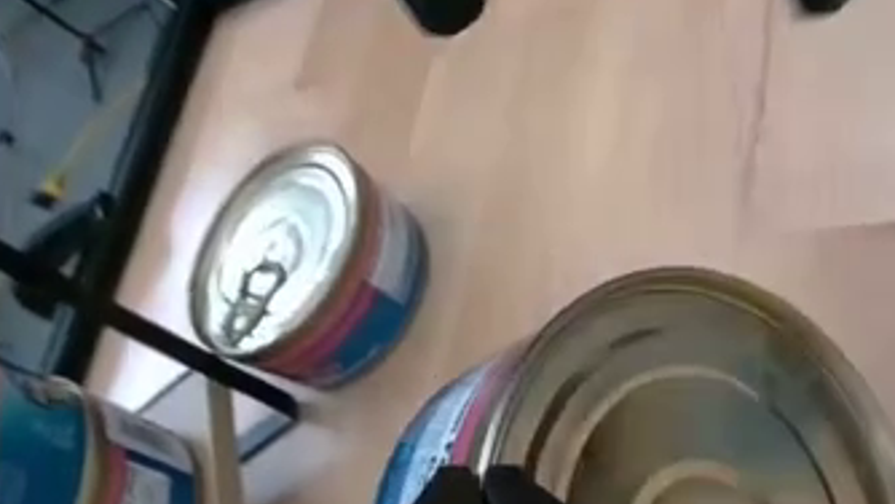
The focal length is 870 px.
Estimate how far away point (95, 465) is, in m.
0.244
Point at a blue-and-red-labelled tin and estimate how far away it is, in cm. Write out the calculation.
Location: (314, 256)
Edge pixels: (264, 368), (361, 173)
Size in pixels = sqrt((361 - 264)**2 + (368 - 173)**2) = 218 px
Physical size ~ 7.3 cm
Depth = focal length * physical size / size in pixels = 870 * 7.3 / 218 = 29.1 cm
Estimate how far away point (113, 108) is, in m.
2.747
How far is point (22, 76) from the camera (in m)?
3.455
